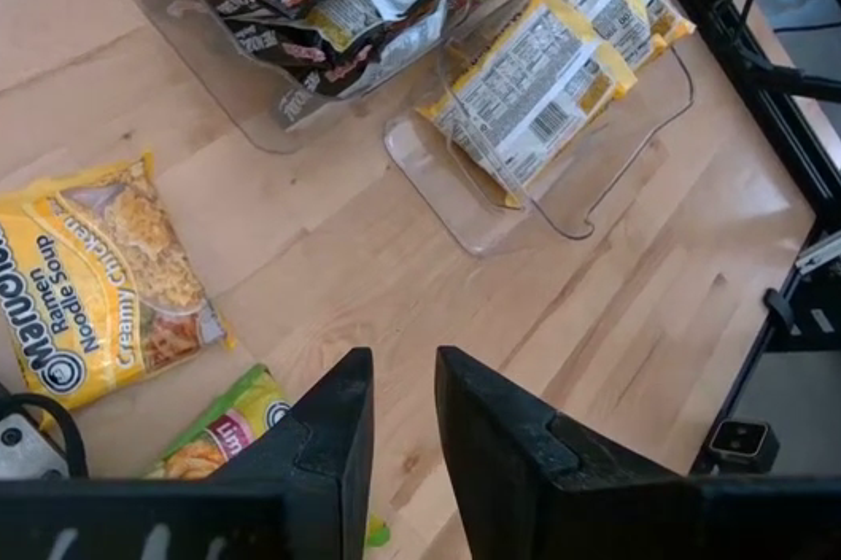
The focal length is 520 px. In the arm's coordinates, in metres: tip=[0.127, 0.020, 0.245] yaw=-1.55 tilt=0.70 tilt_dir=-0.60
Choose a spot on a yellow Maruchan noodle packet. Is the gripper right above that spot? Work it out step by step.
Yellow Maruchan noodle packet: pixel (73, 250)
Where the gripper would land: (206, 380)
Offset right in the image ≈ -0.083 m
Offset up in the image ≈ 0.071 m
Image right, in the arm's axes = (cos(yaw), sin(yaw)) = (cos(-1.55), sin(-1.55)) = (0.021, -1.000)
Image up, in the arm's axes = (-sin(yaw), cos(yaw)) = (1.000, 0.021)
Move = offset right * image right + offset up * image up = -0.083 * (0.021, -1.000) + 0.071 * (1.000, 0.021) = (0.069, 0.084) m
New position = tip + move = (0.127, 0.020) + (0.069, 0.084) = (0.196, 0.104) m
Distance to move = sqrt(0.069^2 + 0.084^2) = 0.109 m
Lined up (within 0.02 m)? 0.109 >= 0.02, so no
